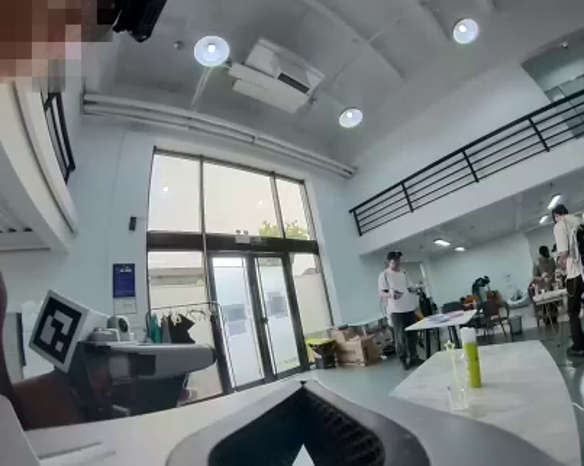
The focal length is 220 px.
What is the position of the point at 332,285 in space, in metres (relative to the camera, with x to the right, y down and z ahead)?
(0.876, 1.127, 4.569)

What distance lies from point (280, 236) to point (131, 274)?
112.24 inches

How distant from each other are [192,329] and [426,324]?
3.00 m

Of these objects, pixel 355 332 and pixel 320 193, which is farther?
pixel 320 193

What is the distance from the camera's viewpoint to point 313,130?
5.78 metres

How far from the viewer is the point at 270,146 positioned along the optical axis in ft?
15.66

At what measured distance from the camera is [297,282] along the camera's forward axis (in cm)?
442.0

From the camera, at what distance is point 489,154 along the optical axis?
3.35 metres

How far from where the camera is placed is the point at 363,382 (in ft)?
8.37

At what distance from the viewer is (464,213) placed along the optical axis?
3.57 metres

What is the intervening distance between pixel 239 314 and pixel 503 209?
581.6cm

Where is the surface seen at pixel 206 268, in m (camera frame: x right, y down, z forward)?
(-1.399, 0.548, 3.437)

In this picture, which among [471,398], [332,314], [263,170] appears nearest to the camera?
[471,398]

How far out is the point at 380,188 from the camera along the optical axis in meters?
5.35

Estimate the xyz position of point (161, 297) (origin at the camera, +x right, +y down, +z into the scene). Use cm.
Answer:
(-193.3, 88.3, 288.1)

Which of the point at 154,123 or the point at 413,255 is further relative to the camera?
the point at 413,255

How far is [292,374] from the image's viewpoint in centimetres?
349.4

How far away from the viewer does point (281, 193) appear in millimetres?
5202

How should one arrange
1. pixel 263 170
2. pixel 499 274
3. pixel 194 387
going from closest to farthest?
pixel 194 387 < pixel 263 170 < pixel 499 274

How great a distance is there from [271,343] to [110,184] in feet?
12.14

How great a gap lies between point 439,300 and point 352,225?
5273mm

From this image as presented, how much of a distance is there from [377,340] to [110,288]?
4545mm

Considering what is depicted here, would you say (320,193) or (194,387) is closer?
(194,387)
